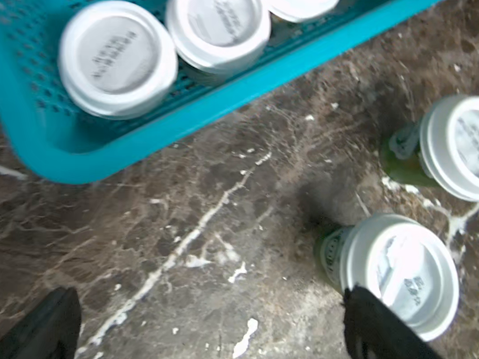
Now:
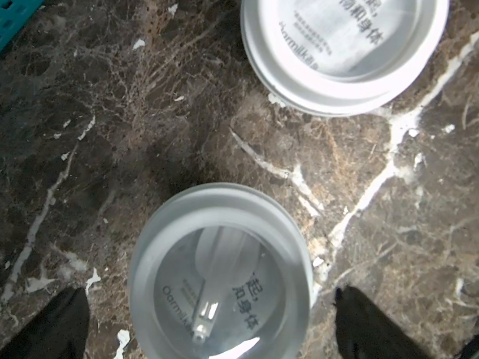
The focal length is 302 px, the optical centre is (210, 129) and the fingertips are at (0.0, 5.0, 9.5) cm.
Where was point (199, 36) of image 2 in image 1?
[347, 127]
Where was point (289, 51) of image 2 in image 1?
[456, 152]
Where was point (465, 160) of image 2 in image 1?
out of view
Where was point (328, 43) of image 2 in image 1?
[466, 158]
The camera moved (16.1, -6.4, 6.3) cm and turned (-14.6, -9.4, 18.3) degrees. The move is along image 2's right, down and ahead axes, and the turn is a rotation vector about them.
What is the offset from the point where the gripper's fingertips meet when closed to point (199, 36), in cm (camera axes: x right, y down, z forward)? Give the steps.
Match in image 1: (347, 127)
Lens distortion: small
With the camera's turn undone = (347, 127) rotated by (14.6, 9.4, -18.3) degrees = (399, -14)
Disparity in x = 399 - 199 = 200 px
Pixels from centre = 399 - 210 = 189 px
Depth = (focal length · move right - pixels from centre · move ahead) / disparity = (302 · 16.1 - 189 · 6.3) / 200 = (4862.2 - 1190.7) / 200 = 3671.5 / 200 = 18.4 cm
Right of the camera ≈ -0.7 cm
Down from the camera ≈ -5.3 cm
From the fingertips = (right, down, depth) - fingertips = (-0.7, -5.3, 18.4) - (0.0, 5.0, 9.5) = (-0.7, -10.3, 8.9) cm
Would closing now pinch that exact spot? no
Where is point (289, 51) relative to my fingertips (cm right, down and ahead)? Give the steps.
Match in image 1: (456, 152)
Lens distortion: small
With the camera's turn undone = (456, 152) rotated by (14.6, 9.4, -18.3) degrees = (548, -34)
Disparity in x = 548 - 289 = 259 px
Pixels from centre = 548 - 210 = 338 px
Depth = (focal length · move right - pixels from centre · move ahead) / disparity = (302 · 16.1 - 338 · 6.3) / 259 = (4862.2 - 2129.4) / 259 = 2732.8 / 259 = 10.6 cm
Right of the camera ≈ 2.8 cm
Down from the camera ≈ -2.5 cm
From the fingertips = (right, down, depth) - fingertips = (2.8, -2.5, 10.6) - (0.0, 5.0, 9.5) = (2.8, -7.5, 1.1) cm
Would closing now pinch that exact spot? no
